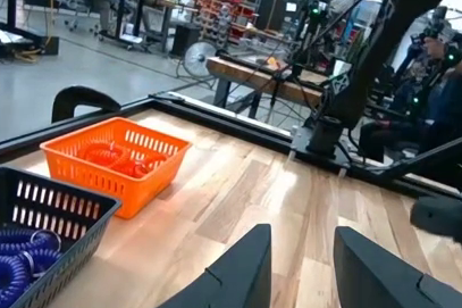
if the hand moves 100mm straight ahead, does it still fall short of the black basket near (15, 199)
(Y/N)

Y.

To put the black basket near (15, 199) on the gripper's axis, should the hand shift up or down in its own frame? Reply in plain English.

Move down.

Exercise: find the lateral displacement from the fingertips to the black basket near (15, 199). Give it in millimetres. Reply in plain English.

Just about 248mm to the left.

